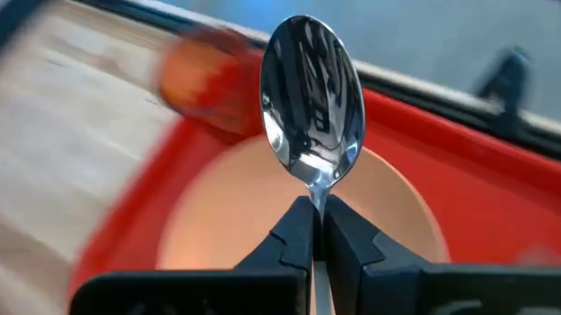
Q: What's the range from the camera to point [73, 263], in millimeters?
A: The depth is 335 mm.
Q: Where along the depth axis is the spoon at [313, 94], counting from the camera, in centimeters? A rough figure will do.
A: 10 cm, roughly.
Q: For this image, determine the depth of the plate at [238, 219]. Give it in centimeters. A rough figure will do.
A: It's 30 cm away.
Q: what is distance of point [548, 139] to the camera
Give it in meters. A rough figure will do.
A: 0.27 m.
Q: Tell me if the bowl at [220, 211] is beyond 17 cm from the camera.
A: yes
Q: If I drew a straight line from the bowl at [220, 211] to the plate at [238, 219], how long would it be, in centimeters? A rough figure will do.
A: My estimate is 2 cm.
